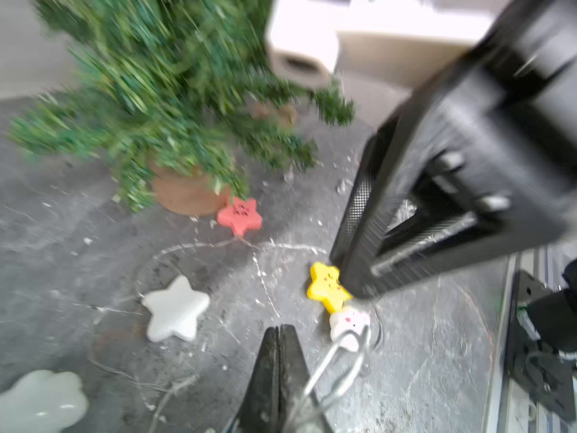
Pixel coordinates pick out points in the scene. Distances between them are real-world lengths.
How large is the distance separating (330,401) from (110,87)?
11.68 inches

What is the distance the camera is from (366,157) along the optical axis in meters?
0.11

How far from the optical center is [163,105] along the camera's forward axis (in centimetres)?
16.4

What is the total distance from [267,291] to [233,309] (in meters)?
0.04

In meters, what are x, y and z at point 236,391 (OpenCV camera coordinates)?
(-0.047, 0.145, 0.219)

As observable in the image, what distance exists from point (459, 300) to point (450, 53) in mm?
372

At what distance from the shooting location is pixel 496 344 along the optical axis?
0.33 meters

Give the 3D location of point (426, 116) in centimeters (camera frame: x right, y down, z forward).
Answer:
(4.2, -2.9, 7.5)

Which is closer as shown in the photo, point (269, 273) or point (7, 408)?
point (7, 408)

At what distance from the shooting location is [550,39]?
64mm

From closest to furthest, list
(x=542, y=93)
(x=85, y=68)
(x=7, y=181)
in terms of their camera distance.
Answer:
(x=542, y=93) → (x=85, y=68) → (x=7, y=181)

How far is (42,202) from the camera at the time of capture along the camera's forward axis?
0.27m

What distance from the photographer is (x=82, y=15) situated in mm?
133

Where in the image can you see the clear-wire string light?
(334, 368)

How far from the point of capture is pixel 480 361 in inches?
12.13

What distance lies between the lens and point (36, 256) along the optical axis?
0.23 metres

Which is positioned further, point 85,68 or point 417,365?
point 417,365

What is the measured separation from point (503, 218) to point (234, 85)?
6.71 inches
